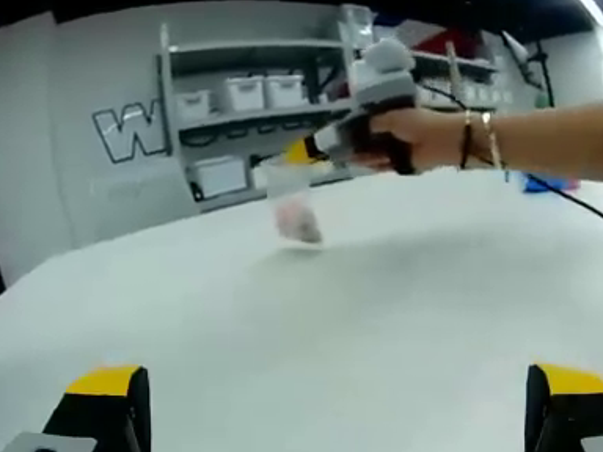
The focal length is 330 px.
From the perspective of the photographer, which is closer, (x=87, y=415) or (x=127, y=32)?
(x=87, y=415)

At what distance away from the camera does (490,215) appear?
45.5 centimetres

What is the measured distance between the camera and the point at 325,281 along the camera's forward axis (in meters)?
0.338

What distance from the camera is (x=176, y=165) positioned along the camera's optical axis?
1421mm

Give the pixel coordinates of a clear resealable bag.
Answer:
(292, 204)

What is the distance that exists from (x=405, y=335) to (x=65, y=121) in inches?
113.98

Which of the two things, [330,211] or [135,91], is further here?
[135,91]

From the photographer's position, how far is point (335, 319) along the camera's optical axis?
0.255 m

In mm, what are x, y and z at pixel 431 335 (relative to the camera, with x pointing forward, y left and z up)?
(202, -85, -73)

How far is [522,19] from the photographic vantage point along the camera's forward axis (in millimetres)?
3453

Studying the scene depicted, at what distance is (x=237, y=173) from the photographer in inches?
99.98

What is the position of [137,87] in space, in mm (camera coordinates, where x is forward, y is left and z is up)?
(2404, 1413, 1156)

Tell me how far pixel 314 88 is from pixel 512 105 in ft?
9.831

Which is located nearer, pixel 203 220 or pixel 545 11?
pixel 203 220

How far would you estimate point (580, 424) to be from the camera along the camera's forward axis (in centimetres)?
4.7

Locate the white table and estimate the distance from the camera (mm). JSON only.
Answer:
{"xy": [346, 320], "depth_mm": 248}

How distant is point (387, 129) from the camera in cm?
33.3

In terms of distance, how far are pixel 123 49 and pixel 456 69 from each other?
3225 millimetres

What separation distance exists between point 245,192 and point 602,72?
492.2cm
